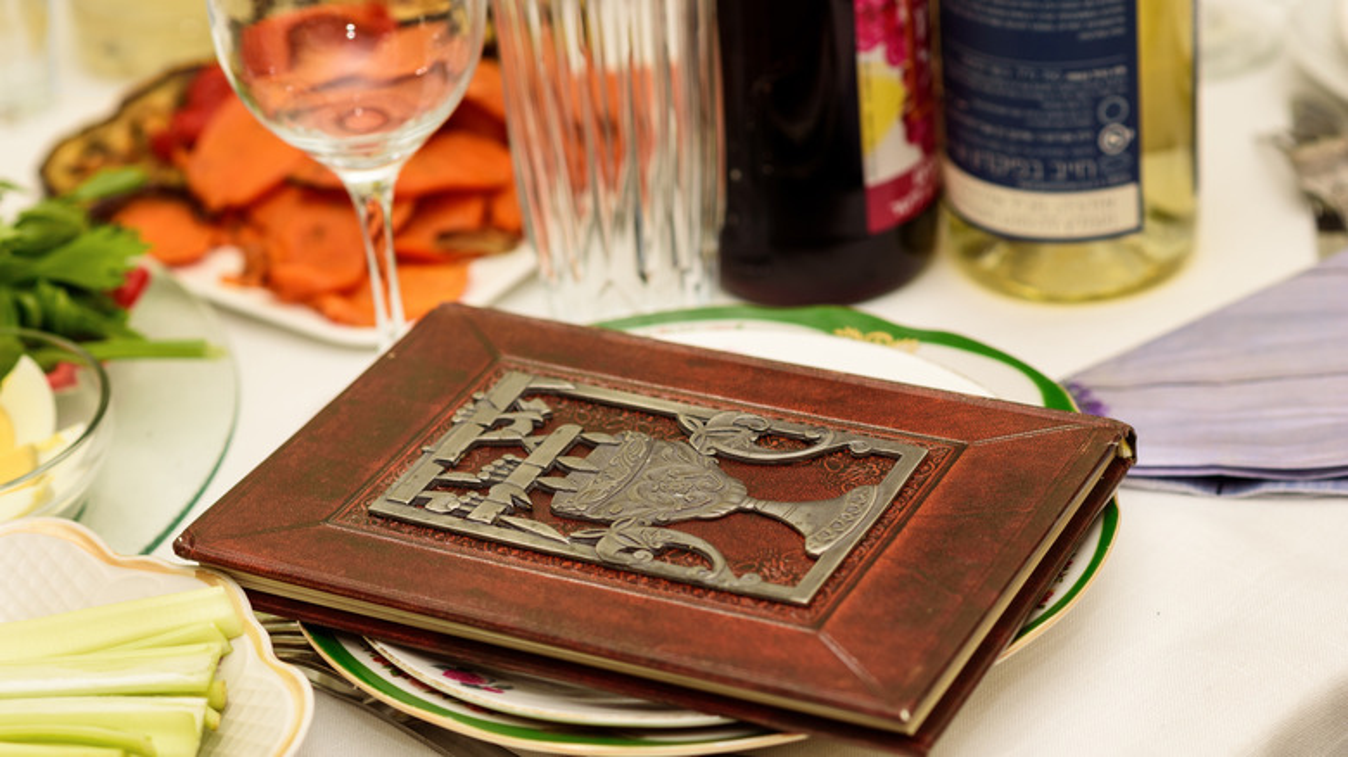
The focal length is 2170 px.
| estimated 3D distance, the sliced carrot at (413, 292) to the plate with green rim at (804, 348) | 18.8 centimetres. |
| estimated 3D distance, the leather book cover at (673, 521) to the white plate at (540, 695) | 6.4 centimetres. |
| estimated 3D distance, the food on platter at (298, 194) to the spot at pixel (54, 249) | 9.7 centimetres. |
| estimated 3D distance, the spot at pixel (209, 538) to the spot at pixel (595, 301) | 25.6 centimetres. |
